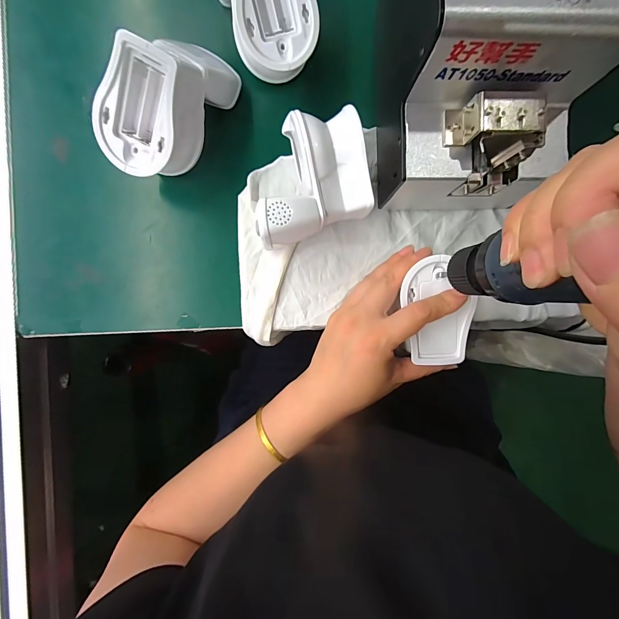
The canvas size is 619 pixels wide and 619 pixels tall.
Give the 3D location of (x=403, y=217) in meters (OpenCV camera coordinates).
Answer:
(0.091, -0.088, 0.315)

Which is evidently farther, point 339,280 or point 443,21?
point 339,280

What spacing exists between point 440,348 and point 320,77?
11.14 inches

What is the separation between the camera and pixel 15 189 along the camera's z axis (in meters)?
0.31

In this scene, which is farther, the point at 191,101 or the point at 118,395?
the point at 118,395

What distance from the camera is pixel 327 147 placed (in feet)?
0.86

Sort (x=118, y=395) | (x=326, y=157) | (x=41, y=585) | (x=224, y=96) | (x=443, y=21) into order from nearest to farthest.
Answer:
(x=443, y=21) < (x=326, y=157) < (x=224, y=96) < (x=41, y=585) < (x=118, y=395)

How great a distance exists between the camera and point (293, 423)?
0.27m

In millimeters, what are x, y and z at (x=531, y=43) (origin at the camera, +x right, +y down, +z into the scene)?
(126, -150, 182)

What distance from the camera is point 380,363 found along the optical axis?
10.07 inches

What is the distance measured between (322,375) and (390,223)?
0.521 feet

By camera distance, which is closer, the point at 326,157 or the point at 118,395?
the point at 326,157

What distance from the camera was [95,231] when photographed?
16.36 inches

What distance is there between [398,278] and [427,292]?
0.084ft

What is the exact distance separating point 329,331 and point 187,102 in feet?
0.72

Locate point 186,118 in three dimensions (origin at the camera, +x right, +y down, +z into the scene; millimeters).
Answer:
(-100, -156, 269)

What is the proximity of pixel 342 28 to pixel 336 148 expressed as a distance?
151 mm

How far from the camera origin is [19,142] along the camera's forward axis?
316 millimetres

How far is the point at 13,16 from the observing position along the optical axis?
314 mm

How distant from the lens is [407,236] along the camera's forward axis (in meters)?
0.32

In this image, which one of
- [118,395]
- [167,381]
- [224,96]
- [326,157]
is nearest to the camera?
[326,157]

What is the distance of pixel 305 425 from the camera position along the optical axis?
0.27 meters

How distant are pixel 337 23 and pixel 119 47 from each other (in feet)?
0.67
